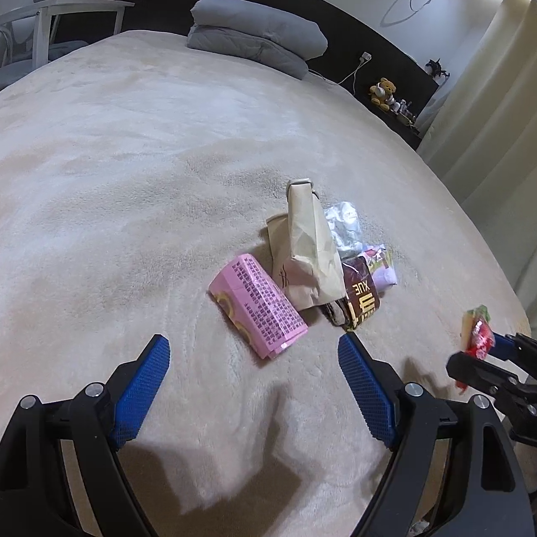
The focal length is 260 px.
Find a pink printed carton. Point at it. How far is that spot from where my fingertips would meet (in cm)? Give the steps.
Where the fingertips would meet: at (256, 339), depth ≈ 13.1 cm
Pink printed carton: at (259, 304), depth ≈ 14.9 cm
Forward = object depth - fingertip depth = 14.9 - 13.1 = 1.8 cm
Right of the fingertips ≈ 0.2 cm
Down from the fingertips ≈ -1.6 cm
Straight-line distance = √(forward² + right² + down²) = √(1.8² + 0.2² + (-1.6)²) = 2.4 cm
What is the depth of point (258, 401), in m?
0.141
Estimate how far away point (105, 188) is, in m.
0.176
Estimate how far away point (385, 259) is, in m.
0.241
